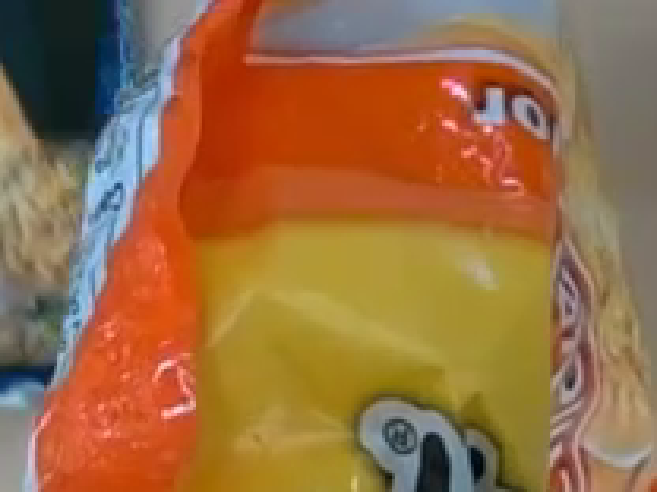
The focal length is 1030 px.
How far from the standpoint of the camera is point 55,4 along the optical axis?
5.20 inches

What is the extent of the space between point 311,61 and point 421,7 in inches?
0.47

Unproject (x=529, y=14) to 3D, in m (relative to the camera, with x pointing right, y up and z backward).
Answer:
(0.019, 0.022, -0.097)

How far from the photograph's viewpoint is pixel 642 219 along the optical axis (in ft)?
0.90

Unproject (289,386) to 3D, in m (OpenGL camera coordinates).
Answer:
(-0.003, -0.011, -0.078)

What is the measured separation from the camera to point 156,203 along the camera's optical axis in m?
0.08

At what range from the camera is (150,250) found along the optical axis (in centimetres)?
8.2

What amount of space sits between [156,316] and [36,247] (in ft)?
0.64

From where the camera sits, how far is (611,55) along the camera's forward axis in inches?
11.22

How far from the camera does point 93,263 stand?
0.287ft

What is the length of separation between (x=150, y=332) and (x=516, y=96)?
38 mm

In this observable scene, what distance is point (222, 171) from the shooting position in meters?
0.09

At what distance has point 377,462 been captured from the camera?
0.07 meters

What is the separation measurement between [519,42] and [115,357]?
0.05m

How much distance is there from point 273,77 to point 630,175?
0.676ft

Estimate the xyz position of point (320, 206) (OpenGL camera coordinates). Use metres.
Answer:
(-0.001, 0.003, -0.083)

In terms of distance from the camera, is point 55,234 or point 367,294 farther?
point 55,234

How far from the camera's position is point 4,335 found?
25.6 cm

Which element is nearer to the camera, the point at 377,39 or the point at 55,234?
the point at 377,39
